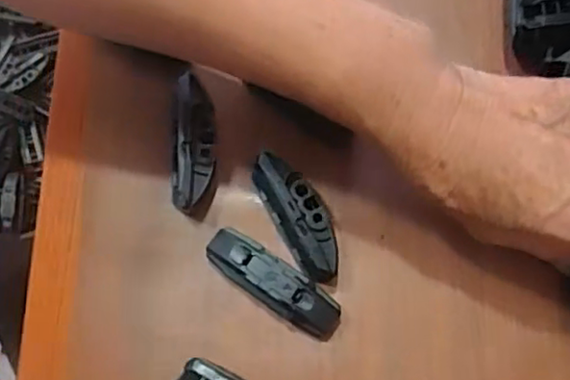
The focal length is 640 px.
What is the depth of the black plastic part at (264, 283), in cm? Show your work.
Endpoints: (210, 239), (337, 327)
True span ≈ 7.6 cm
Span in pixels = sqrt((337 - 210)^2 + (327 - 239)^2) = 155 px
Depth = focal length * true span / span in pixels = 640 * 7.6 / 155 = 31.4 cm
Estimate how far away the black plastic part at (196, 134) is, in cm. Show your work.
Endpoints: (190, 70), (187, 214)
True span ≈ 7.5 cm
Span in pixels = sqrt((190 - 187)^2 + (214 - 70)^2) = 144 px
Depth = focal length * true span / span in pixels = 640 * 7.5 / 144 = 33.3 cm
